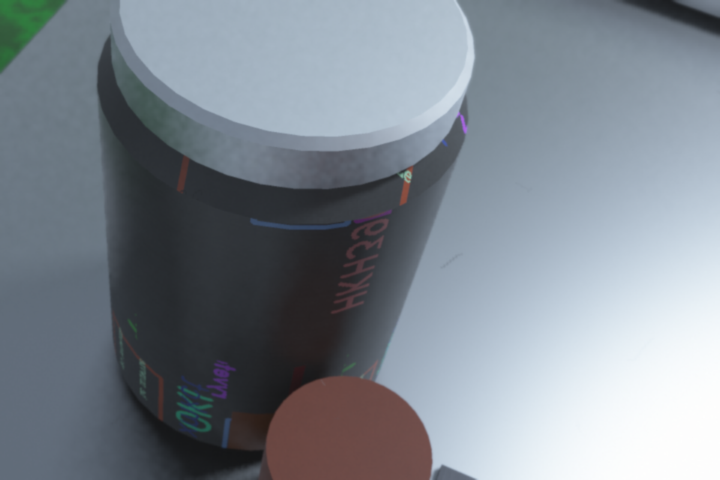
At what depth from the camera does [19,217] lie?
1.027 feet

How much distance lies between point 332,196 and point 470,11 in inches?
10.54

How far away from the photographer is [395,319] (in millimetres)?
255

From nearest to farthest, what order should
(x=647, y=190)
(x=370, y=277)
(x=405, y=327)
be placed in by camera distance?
(x=370, y=277)
(x=405, y=327)
(x=647, y=190)

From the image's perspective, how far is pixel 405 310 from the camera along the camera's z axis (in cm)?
31.6

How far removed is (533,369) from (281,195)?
6.03 inches

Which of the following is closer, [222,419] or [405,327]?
[222,419]

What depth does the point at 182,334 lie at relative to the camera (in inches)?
8.97

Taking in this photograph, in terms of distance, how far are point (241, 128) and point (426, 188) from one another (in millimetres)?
46

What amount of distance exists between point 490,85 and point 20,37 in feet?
4.310

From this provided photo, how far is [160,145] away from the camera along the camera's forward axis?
0.190 metres

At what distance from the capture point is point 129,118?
0.194 metres

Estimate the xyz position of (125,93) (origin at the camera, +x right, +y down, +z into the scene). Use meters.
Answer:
(-0.049, -0.030, 0.191)

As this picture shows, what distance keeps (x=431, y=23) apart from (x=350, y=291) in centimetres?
6.4

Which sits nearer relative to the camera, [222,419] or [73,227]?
[222,419]

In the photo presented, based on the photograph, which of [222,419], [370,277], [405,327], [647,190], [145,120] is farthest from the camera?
[647,190]

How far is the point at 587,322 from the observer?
32.7 cm

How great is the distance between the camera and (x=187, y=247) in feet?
0.659

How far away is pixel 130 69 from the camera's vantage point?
0.183 meters

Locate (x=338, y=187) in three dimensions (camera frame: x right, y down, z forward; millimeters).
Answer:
(-4, -11, 187)

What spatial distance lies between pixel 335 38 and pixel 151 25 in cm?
3.8

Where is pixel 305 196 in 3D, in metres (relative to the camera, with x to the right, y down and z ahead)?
(-0.011, -0.009, 0.188)
